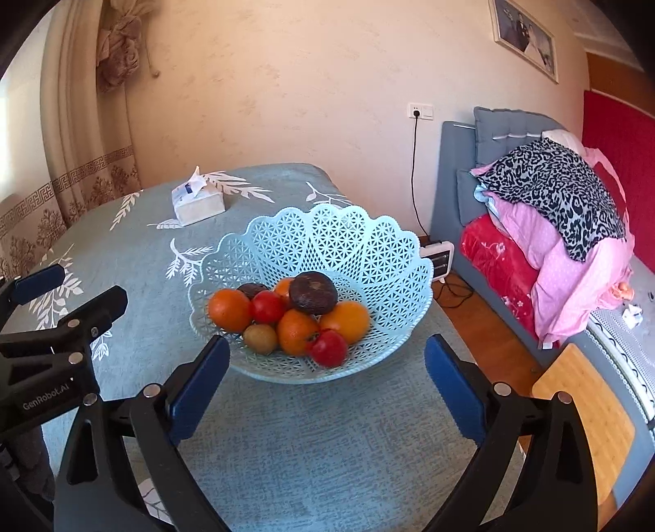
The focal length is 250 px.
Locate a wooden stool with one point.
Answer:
(581,409)

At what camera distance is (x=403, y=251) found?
23.9 centimetres

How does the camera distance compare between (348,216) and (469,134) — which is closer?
(348,216)

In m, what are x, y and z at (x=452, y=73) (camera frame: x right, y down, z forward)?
(0.766, -1.174, 1.020)

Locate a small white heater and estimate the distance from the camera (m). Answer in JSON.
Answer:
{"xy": [438, 258], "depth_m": 1.287}

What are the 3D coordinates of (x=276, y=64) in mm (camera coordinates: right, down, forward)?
(-225, -951, 872)

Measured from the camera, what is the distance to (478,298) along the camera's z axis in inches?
48.60

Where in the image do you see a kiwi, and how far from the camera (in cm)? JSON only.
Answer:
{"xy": [261, 338], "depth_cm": 18.5}

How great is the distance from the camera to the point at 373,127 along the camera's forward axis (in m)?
1.16

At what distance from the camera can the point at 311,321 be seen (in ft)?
0.63

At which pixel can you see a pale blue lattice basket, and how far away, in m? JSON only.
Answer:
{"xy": [328, 229], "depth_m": 0.297}

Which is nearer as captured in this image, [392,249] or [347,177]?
[392,249]

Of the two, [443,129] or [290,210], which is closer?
[290,210]

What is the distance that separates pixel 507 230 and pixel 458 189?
38.4cm

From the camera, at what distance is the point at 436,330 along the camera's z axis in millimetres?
216

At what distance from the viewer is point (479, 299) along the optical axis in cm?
122.9

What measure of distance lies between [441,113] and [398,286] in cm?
146.4

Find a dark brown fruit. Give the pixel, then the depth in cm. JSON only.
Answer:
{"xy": [313, 293], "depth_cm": 19.1}

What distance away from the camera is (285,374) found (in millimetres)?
157

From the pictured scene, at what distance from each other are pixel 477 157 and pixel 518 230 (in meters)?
0.55

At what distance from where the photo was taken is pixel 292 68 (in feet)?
2.96

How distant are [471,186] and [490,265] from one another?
1.470 ft
